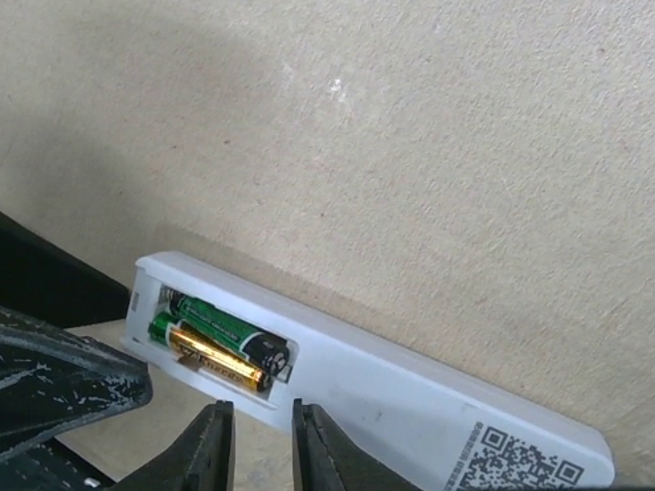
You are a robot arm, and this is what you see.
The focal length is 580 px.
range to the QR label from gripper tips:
65 millimeters
